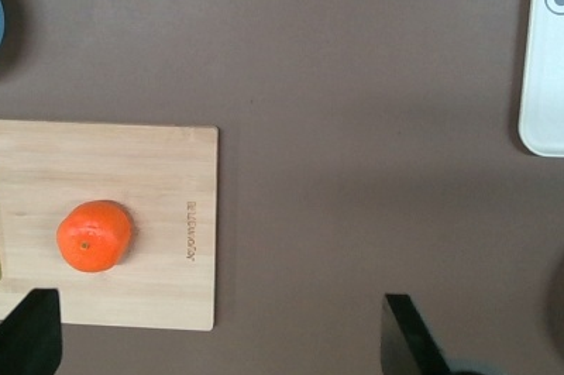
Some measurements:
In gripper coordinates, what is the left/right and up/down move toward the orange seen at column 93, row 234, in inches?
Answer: left 6 inches / down 4 inches
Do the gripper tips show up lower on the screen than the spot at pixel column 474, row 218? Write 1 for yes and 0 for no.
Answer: 1
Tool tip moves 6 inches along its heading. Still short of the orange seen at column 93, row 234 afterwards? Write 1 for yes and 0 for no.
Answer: 1
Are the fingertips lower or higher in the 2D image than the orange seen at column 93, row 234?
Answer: lower
